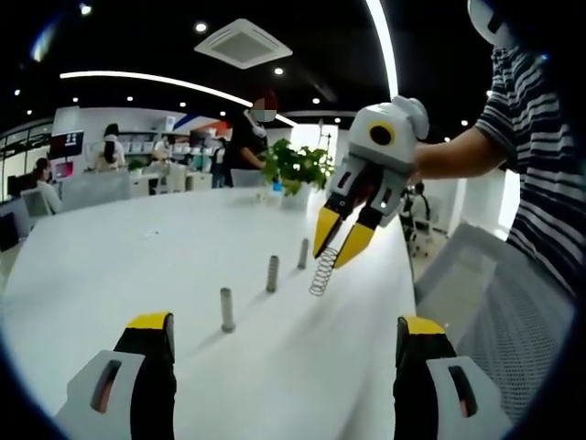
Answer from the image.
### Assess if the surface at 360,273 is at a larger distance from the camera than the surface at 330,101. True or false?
false

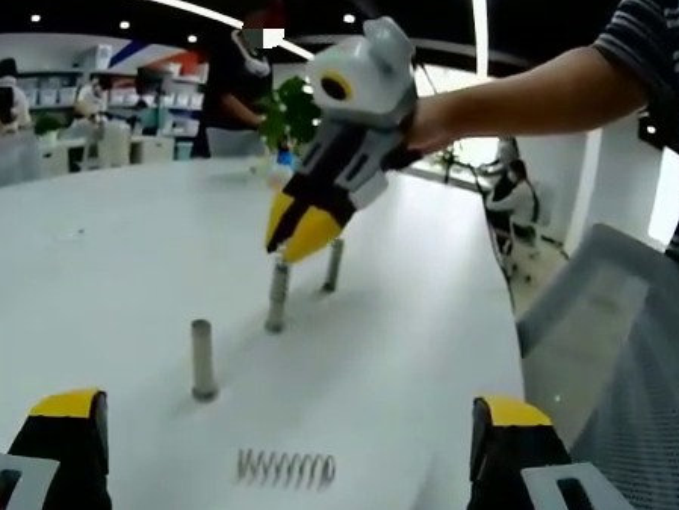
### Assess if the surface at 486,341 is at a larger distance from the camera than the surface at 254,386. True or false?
true

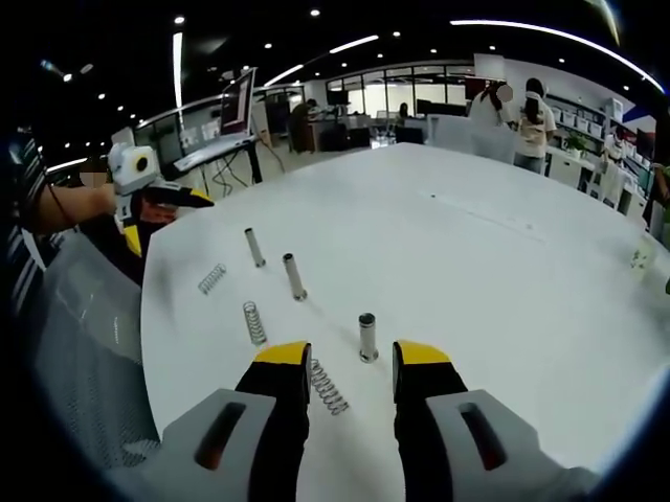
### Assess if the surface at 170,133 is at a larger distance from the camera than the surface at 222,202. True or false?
true

